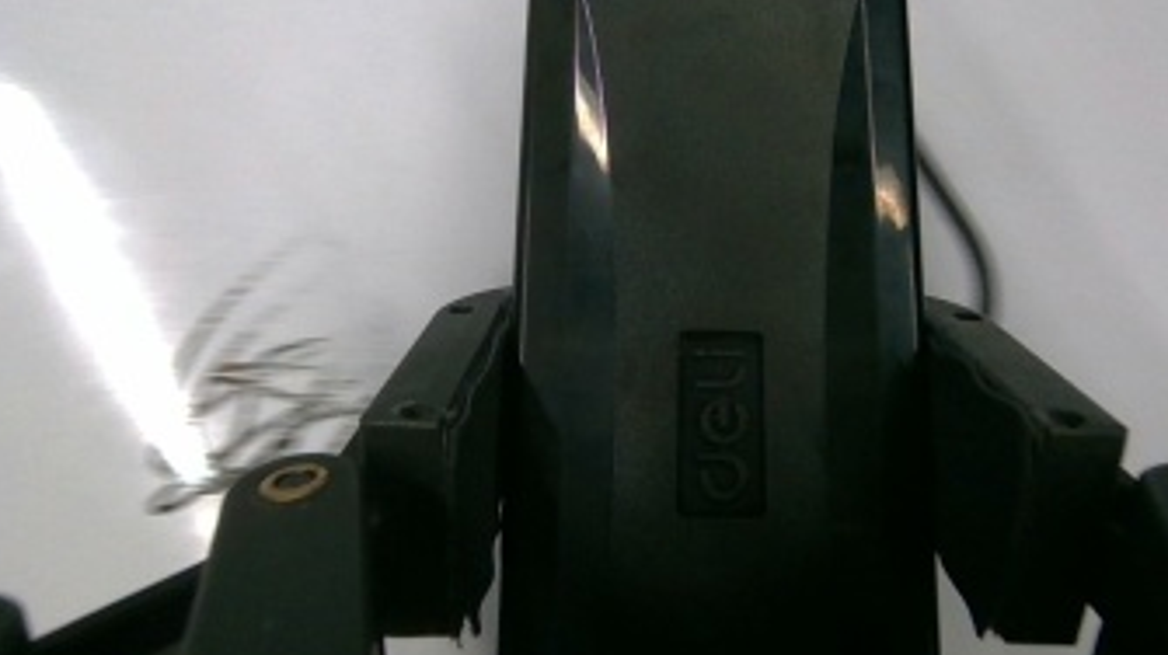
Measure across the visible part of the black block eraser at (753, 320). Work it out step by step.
Actual span ~ 4.4 cm
Endpoints: (517, 320), (918, 320)
Apparent span = 918 - 517 = 401 px
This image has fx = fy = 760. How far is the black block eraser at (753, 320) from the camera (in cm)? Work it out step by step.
Distance from the camera = focal length * actual span / apparent span = 760 * 4.4 / 401 = 8.3 cm
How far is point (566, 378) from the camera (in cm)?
8.2
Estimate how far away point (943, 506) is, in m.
0.08
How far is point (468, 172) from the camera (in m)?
0.12
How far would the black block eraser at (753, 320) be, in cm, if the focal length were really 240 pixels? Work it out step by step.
Distance from the camera = focal length * actual span / apparent span = 240 * 4.4 / 401 = 2.6 cm
